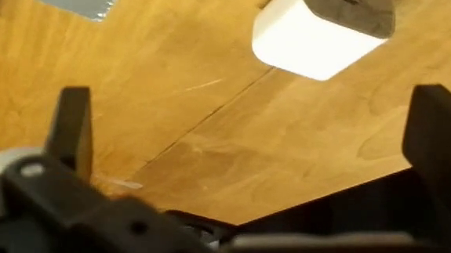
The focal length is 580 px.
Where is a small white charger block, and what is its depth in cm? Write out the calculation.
Pixel: (325, 20)
Edge pixels: (268, 3), (379, 45)
Span in the image = √((379 - 268)² + (45 - 3)²) = 119 px
True span ≈ 4.9 cm
Distance = focal length · true span / span in the image = 580 · 4.9 / 119 = 23.9 cm
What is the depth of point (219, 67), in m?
0.329
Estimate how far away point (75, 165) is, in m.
0.117
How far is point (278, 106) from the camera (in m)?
0.360
